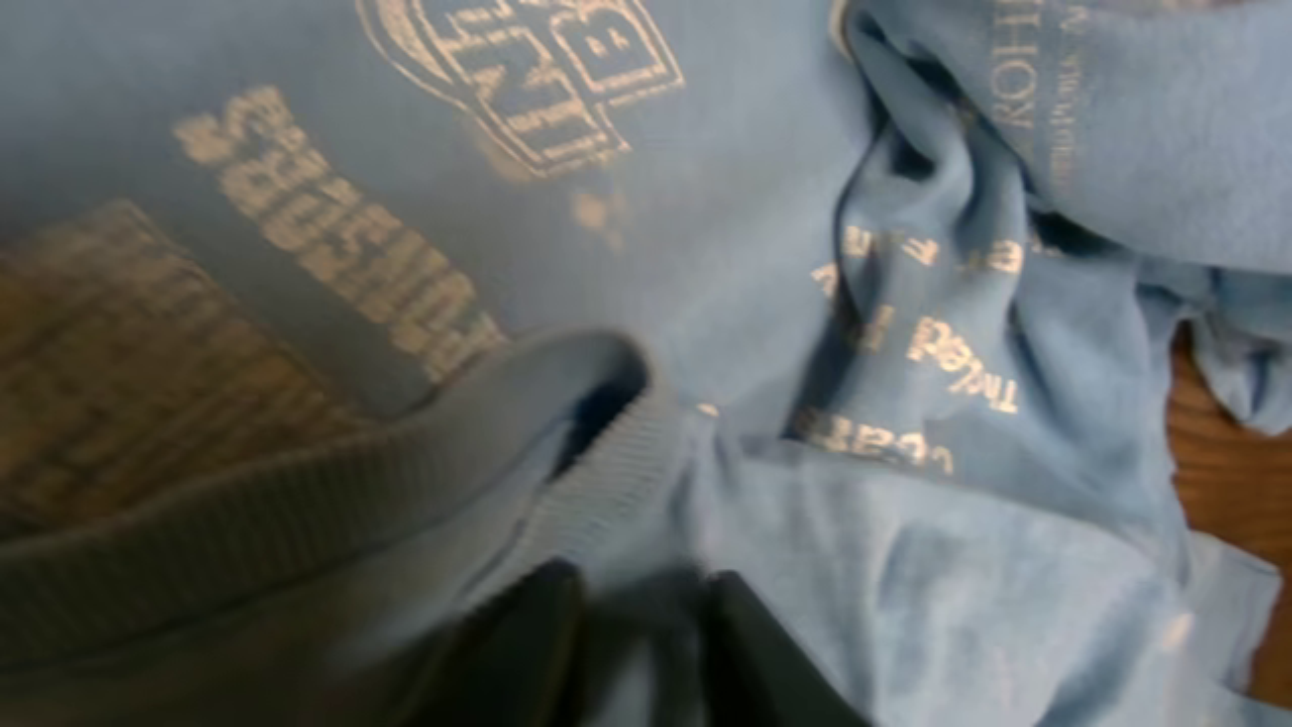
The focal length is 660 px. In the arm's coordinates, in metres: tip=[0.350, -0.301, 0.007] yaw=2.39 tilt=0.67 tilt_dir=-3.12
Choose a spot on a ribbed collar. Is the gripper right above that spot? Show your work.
Ribbed collar: pixel (586, 437)
Where the gripper would land: (609, 576)
Error right in the image ≈ -0.003 m
Error up in the image ≈ 0.022 m
Image right, in the arm's axes = (cos(yaw), sin(yaw)) = (cos(2.39), sin(2.39)) = (-0.731, 0.683)
Image up, in the arm's axes = (-sin(yaw), cos(yaw)) = (-0.683, -0.731)
Move = error right × image right + error up × image up = -0.003 × (-0.731, 0.683) + 0.022 × (-0.683, -0.731) = (-0.013, -0.018) m
Goal = tip + move = (0.350, -0.301) + (-0.013, -0.018) = (0.337, -0.319) m
Distance to move = √((-0.013)² + (-0.018)²) = 0.022 m
Lined up (within 0.02 m)? 0.022 ≥ 0.02, so no
